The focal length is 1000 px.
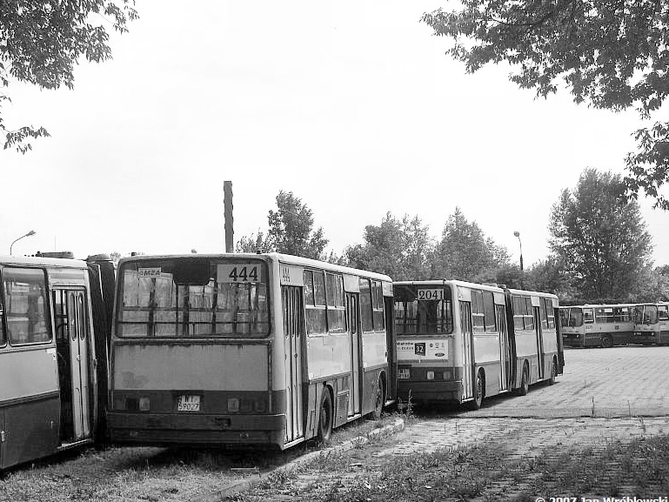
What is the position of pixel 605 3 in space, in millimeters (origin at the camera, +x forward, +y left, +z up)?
(13159, -3553, 3256)

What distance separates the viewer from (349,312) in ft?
55.6

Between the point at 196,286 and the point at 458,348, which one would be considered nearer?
the point at 196,286

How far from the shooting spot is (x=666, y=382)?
29940mm

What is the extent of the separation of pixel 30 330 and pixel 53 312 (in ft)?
2.32

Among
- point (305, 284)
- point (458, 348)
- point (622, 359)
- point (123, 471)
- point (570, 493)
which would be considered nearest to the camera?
point (570, 493)

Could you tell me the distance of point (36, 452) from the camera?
12.2 meters

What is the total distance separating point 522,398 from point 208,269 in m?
14.9

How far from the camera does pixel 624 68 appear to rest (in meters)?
14.4

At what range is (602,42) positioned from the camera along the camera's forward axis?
13893 mm

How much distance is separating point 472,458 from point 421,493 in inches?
116

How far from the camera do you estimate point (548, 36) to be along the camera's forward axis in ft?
47.2

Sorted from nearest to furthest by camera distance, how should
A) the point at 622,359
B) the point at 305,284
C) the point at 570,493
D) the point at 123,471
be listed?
the point at 570,493 < the point at 123,471 < the point at 305,284 < the point at 622,359

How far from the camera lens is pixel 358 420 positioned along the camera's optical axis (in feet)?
60.9

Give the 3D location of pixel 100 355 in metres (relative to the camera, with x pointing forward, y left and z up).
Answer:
(14.25, 3.34, -1.49)

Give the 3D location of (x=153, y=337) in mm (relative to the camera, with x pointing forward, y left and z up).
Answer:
(12880, 2331, -1110)

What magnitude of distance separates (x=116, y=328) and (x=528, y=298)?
1823 cm

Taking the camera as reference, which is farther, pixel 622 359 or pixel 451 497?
pixel 622 359

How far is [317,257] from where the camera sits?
5609 cm

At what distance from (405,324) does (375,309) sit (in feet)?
8.76

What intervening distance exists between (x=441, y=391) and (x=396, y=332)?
1.53m

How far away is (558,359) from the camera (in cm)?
3290
